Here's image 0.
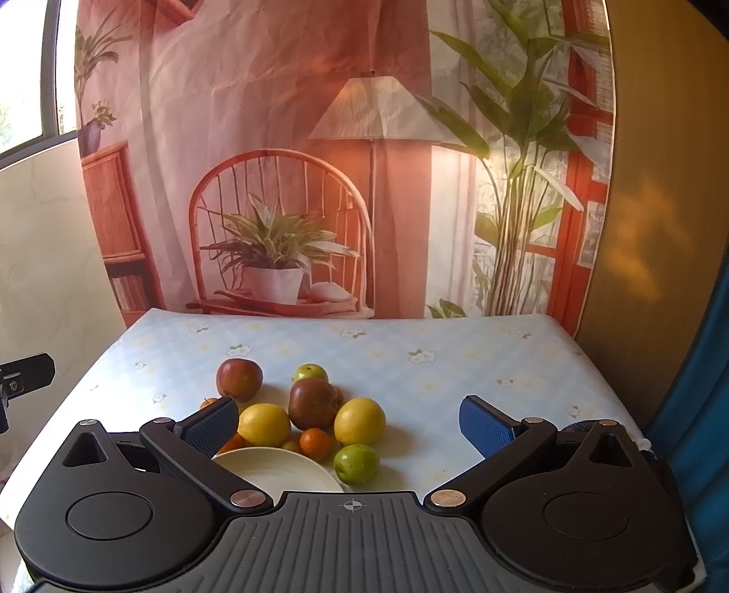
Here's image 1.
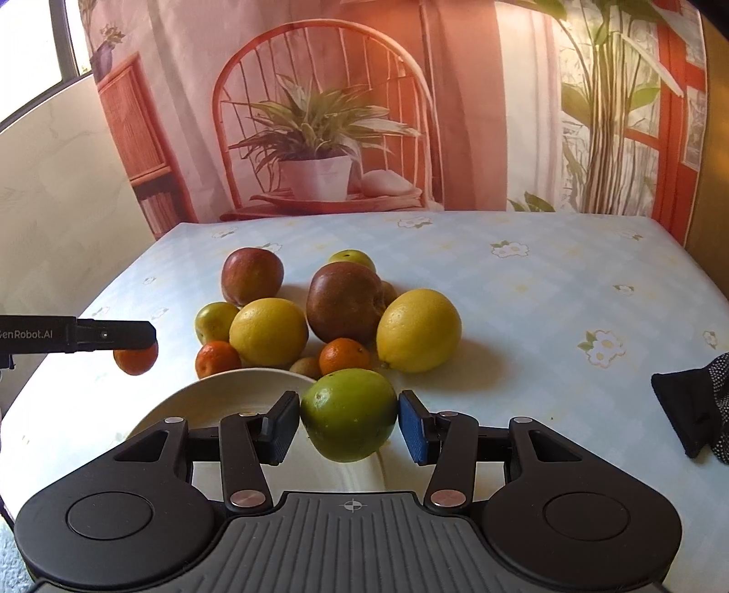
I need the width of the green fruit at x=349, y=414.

0.039 m

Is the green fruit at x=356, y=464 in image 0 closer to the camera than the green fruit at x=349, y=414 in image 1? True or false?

false

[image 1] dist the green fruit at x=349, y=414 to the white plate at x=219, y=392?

0.150 m

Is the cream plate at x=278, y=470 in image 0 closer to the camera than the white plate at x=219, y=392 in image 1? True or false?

false

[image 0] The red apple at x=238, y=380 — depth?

0.436 m

